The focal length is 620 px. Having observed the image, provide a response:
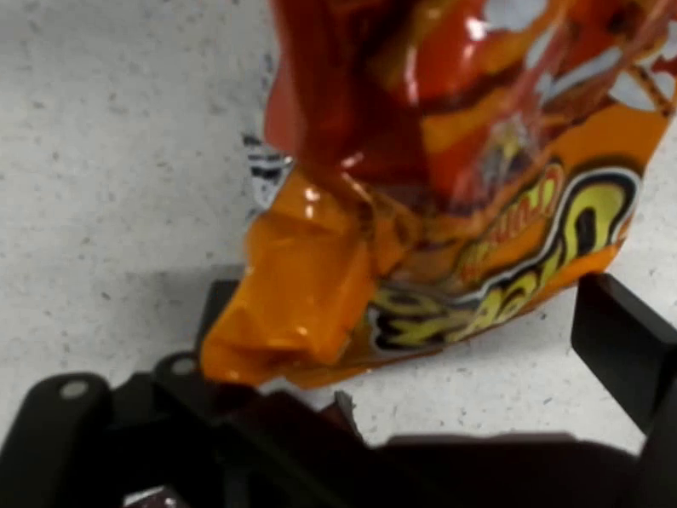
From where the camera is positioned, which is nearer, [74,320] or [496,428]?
[74,320]

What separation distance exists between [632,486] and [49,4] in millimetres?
132

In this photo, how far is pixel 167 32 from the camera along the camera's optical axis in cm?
13.1

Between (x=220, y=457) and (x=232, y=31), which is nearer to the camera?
(x=220, y=457)

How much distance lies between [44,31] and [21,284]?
0.216ft

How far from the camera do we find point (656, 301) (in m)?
0.19

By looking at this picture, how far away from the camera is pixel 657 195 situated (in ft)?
0.57

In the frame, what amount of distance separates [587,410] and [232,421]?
157 mm

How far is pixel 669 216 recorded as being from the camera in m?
0.18

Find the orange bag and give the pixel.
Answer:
(465, 154)

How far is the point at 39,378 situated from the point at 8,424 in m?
0.02

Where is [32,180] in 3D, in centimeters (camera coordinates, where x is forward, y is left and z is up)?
(14.3, 7.3, 1.8)

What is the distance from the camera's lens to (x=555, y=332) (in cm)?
19.4

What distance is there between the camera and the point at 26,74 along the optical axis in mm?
130

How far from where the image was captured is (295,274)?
103 mm

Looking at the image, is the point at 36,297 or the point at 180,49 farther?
the point at 36,297

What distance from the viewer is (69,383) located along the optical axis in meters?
0.10

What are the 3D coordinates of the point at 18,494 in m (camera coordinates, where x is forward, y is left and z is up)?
(0.081, 0.042, -0.032)
